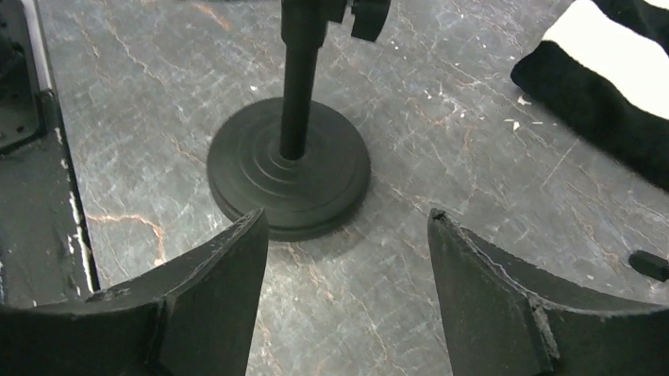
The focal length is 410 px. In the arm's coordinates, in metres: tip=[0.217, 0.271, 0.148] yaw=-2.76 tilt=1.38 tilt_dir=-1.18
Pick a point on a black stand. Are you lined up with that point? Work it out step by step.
Black stand: at (288, 161)
Going straight down, the gripper lands at: (360, 295)
Offset right in the image: about -0.046 m
Offset up in the image: about 0.080 m
Image right, in the arm's axes = (cos(yaw), sin(yaw)) = (cos(-2.76), sin(-2.76)) = (-0.928, -0.372)
Image up, in the arm's axes = (-sin(yaw), cos(yaw)) = (0.372, -0.928)
Move = offset right * image right + offset up * image up = -0.046 * (-0.928, -0.372) + 0.080 * (0.372, -0.928) = (0.072, -0.057) m
Goal = tip + move = (0.217, 0.271) + (0.072, -0.057) = (0.289, 0.214) m
Length of the move = sqrt(0.072^2 + (-0.057)^2) = 0.092 m
Lined up (within 0.02 m)? 0.092 >= 0.02, so no
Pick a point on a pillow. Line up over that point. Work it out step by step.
Pillow: at (638, 67)
Going straight down, the gripper lands at: (360, 295)
Offset right in the image: about 0.211 m
Offset up in the image: about 0.156 m
Image right, in the arm's axes = (cos(yaw), sin(yaw)) = (cos(-2.76), sin(-2.76)) = (-0.928, -0.372)
Image up, in the arm's axes = (-sin(yaw), cos(yaw)) = (0.372, -0.928)
Move = offset right * image right + offset up * image up = 0.211 * (-0.928, -0.372) + 0.156 * (0.372, -0.928) = (-0.138, -0.223) m
Goal = tip + move = (0.217, 0.271) + (-0.138, -0.223) = (0.079, 0.048) m
Length of the move = sqrt((-0.138)^2 + (-0.223)^2) = 0.262 m
Lined up before moving (within 0.02 m)? 0.262 >= 0.02, so no
